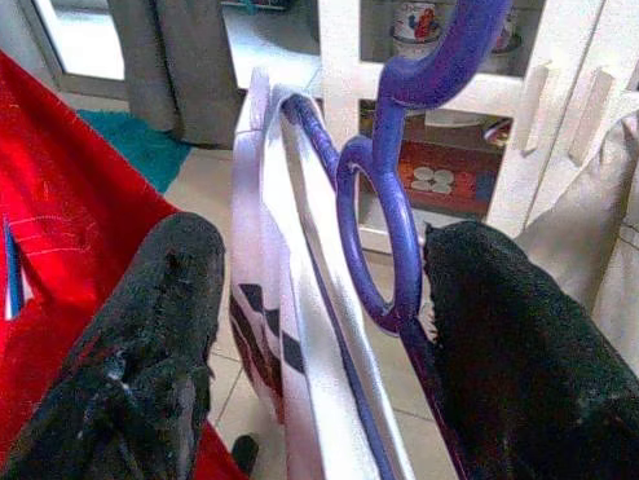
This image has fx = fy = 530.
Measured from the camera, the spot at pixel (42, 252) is 22.9 centimeters away.
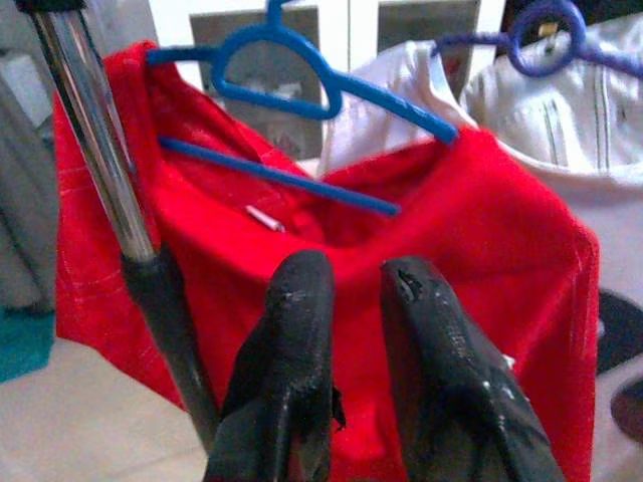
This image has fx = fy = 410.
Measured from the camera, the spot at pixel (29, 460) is 88.9 centimeters away.
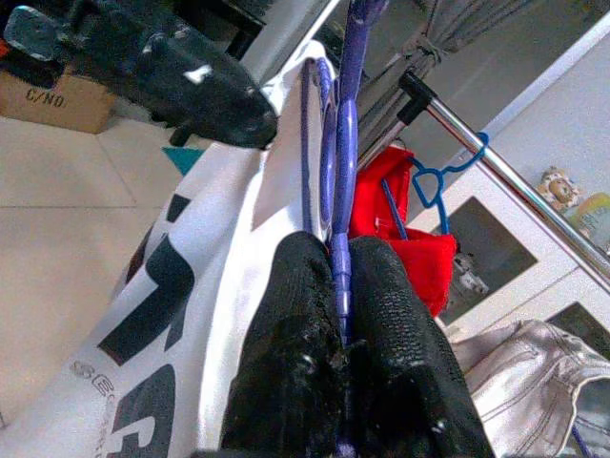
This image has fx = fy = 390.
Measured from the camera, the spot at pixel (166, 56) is 12.7 centimeters away.
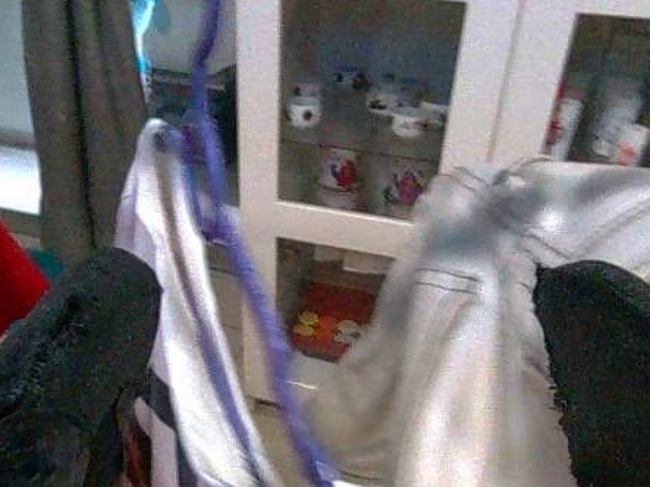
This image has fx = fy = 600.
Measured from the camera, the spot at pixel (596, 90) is 77.0 centimeters away.
